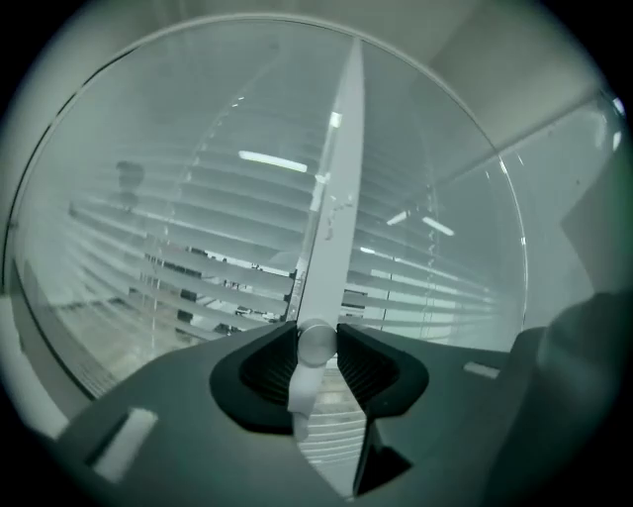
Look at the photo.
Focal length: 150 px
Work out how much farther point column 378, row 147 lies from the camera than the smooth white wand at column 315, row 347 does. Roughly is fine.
11 centimeters
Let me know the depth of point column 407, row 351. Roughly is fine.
5 centimeters
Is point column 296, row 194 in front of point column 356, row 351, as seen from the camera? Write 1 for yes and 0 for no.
0
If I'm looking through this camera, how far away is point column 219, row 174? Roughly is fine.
14 centimeters
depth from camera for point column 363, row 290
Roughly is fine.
16 centimeters
